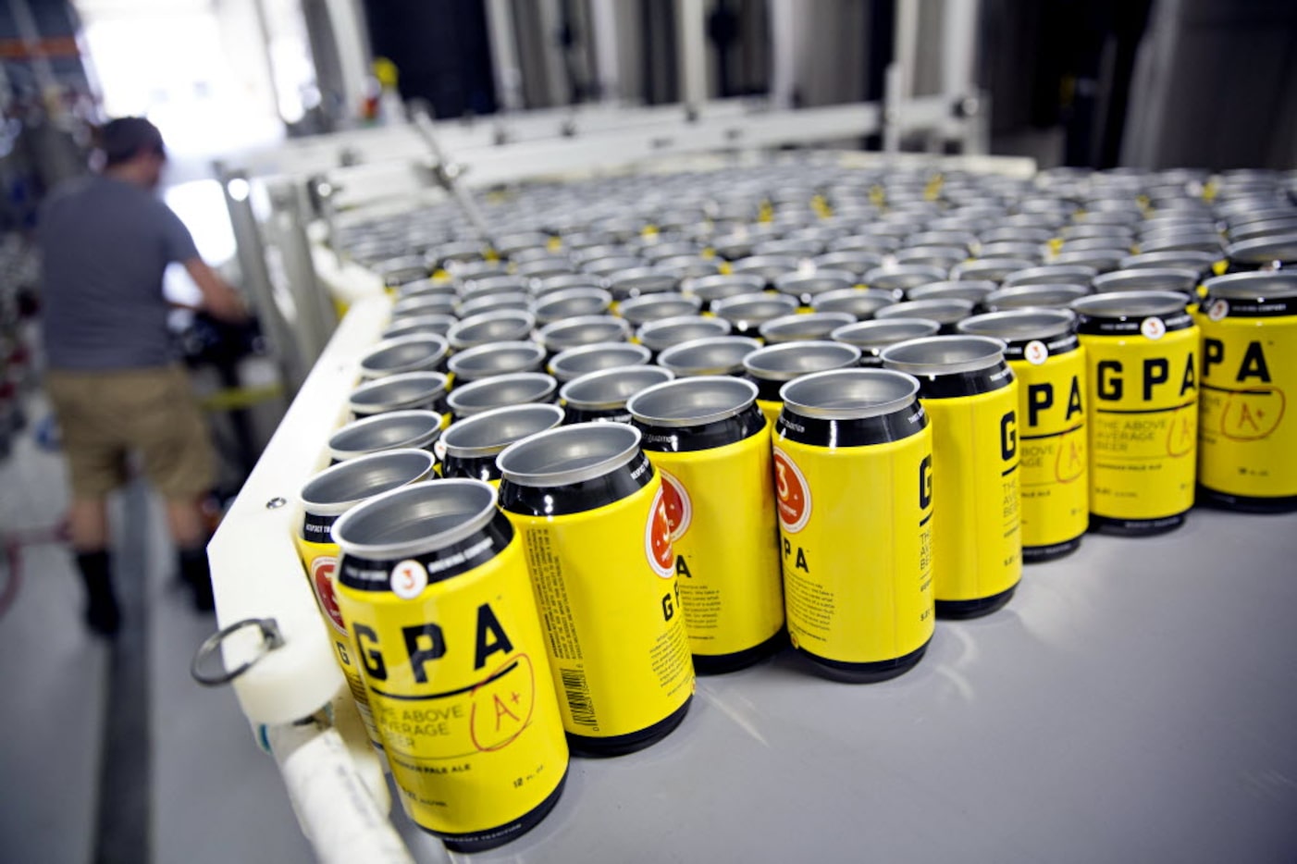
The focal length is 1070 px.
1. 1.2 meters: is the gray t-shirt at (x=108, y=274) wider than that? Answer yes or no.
no
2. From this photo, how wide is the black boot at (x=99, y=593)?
0.09 meters
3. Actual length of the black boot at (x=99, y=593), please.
0.30 meters
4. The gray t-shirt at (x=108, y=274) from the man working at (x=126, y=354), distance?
0.28 meters
